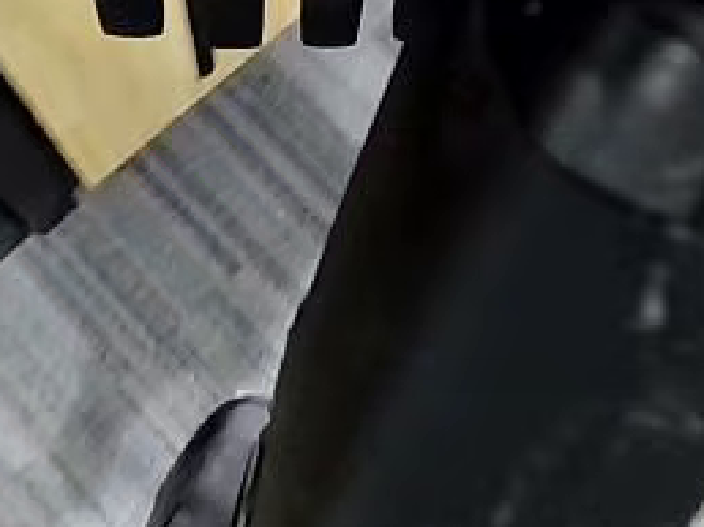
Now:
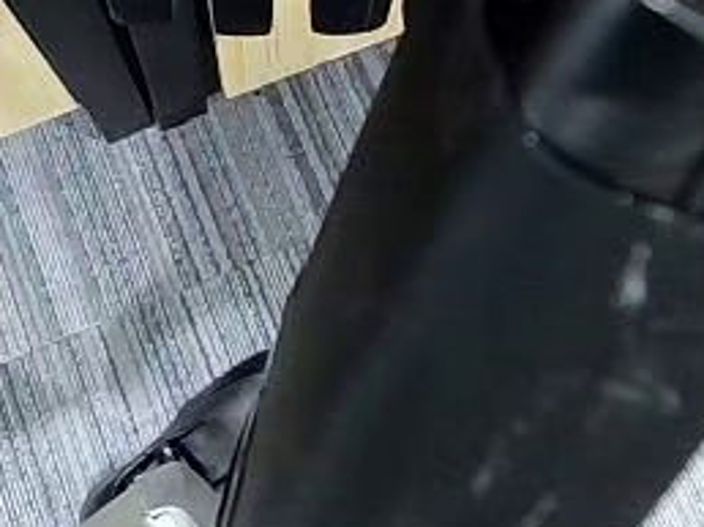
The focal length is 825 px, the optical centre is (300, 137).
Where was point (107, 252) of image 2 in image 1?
[28, 374]
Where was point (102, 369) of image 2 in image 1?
[64, 490]
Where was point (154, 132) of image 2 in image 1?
[34, 239]
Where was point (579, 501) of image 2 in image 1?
on the gripper
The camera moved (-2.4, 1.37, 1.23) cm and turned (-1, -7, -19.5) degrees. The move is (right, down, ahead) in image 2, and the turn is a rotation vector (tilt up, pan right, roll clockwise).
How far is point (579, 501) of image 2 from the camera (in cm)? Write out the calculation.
Match in image 1: it moves with the camera, so can't triangulate
Depth by eye ≈ 6.5 cm
